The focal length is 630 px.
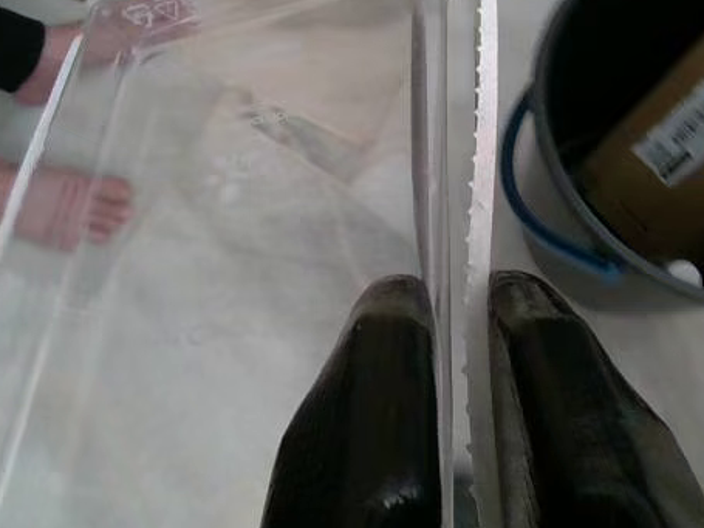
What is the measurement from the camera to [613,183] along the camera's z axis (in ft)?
2.080

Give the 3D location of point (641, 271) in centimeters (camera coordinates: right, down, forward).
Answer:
(18.5, 0.5, 39.0)

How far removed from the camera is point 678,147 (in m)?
0.563

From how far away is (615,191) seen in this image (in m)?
0.636

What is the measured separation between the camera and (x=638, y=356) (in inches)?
25.40

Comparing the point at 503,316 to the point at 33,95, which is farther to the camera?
the point at 33,95

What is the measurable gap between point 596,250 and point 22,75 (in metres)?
0.680

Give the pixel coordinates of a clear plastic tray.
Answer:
[239,174]

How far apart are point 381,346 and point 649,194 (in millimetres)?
616

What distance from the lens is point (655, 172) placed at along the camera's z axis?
59.2cm

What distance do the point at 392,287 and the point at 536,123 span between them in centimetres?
36.1

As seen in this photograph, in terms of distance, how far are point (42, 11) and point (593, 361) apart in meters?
0.976

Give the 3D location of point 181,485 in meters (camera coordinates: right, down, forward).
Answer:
(-0.171, 0.223, 0.656)

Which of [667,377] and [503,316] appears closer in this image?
[503,316]

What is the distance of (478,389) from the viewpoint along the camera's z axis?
8.8cm

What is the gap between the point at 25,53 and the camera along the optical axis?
746mm

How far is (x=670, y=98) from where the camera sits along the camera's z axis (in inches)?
21.55
